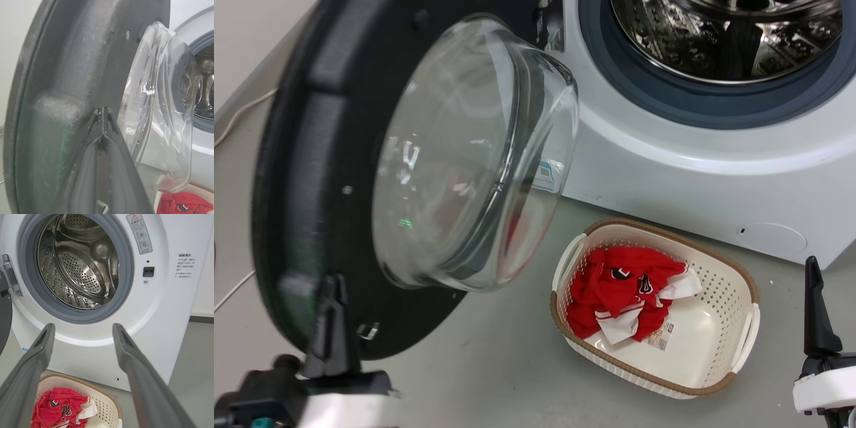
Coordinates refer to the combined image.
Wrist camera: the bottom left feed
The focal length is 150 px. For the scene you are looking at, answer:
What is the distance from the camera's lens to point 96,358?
1.743 ft

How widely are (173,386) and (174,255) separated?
1.754 feet

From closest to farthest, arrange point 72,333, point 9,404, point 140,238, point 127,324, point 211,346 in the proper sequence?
point 9,404
point 140,238
point 127,324
point 72,333
point 211,346

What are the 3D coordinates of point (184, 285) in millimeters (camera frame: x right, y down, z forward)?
(157, -72, 332)

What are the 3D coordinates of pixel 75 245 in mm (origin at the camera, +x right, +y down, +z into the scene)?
(-153, -368, 704)

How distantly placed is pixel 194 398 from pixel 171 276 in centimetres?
50.9

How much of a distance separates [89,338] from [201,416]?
0.466m

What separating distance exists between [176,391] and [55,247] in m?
0.846

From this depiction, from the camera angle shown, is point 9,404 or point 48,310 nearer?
point 9,404

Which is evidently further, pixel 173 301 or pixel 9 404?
pixel 173 301

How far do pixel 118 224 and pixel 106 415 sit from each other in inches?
20.85

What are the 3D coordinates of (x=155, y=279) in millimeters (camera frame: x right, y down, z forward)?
(106, -93, 355)

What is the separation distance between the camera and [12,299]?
0.484 metres

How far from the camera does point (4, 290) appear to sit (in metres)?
0.415

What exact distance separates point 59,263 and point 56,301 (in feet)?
1.106

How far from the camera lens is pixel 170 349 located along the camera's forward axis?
0.432 meters

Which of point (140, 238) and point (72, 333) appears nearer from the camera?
point (140, 238)

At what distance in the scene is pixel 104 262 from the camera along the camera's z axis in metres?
0.735

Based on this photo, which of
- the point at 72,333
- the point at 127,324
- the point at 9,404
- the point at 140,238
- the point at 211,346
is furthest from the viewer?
the point at 211,346

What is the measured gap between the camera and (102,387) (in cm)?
62.4

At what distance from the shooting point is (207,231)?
27.6cm

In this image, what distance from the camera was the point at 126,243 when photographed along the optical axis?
32.7 cm

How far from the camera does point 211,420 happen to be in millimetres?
543
